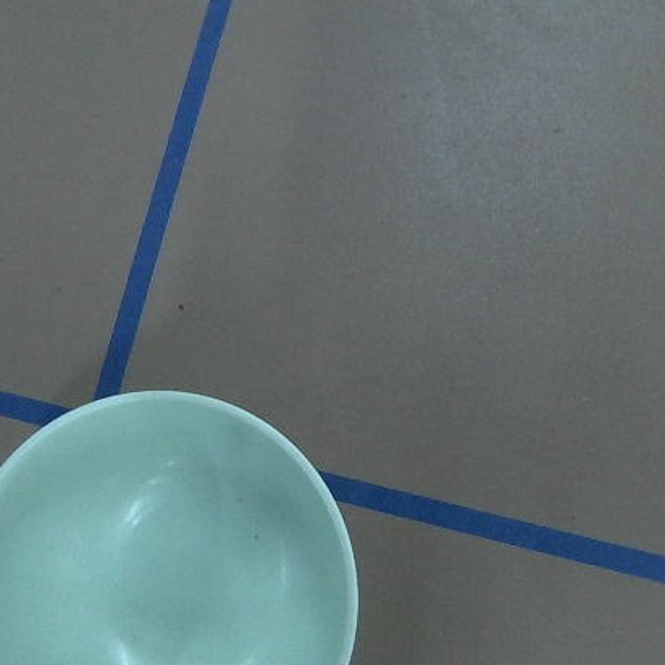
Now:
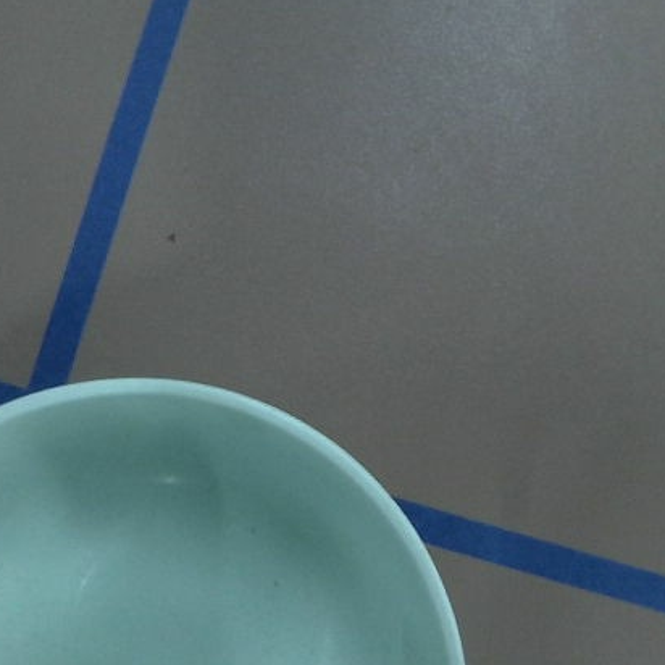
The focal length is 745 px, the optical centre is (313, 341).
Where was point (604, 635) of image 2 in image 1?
[496, 569]
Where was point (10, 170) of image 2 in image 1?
[74, 268]
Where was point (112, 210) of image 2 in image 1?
[141, 290]
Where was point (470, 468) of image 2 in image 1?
[391, 453]
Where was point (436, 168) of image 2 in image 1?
[357, 247]
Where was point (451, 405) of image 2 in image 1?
[375, 409]
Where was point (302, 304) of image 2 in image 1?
[270, 345]
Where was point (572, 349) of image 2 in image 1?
[459, 365]
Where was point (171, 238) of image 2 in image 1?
[180, 306]
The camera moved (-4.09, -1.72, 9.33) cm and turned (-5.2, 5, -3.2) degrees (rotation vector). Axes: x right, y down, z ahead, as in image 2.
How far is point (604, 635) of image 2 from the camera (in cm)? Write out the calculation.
In image 1: (496, 569)
Lens distortion: small
With the camera's turn undone = (496, 569) rotated by (5.2, -5, 3.2) degrees = (414, 501)
Disparity in x = 414 - 604 = -190 px
Pixels from centre = 414 - 313 = 101 px
Depth = (focal length * move right - pixels from centre * move ahead) / disparity = (745 * (-4.09) - 101 * 9.33) / (-190) = (-3047.05 - 942.33) / (-190) = -3989.38 / (-190) = 21.0 cm
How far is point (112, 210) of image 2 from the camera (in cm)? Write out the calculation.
In image 1: (141, 290)
Lens distortion: small
With the camera's turn undone = (141, 290) rotated by (5.2, -5, 3.2) degrees = (74, 208)
Disparity in x = 74 - 112 = -38 px
Pixels from centre = 74 - 313 = -239 px
Depth = (focal length * move right - pixels from centre * move ahead) / disparity = (745 * (-4.09) - (-239) * 9.33) / (-38) = (-3047.05 - (-2229.87)) / (-38) = -817.18 / (-38) = 21.5 cm
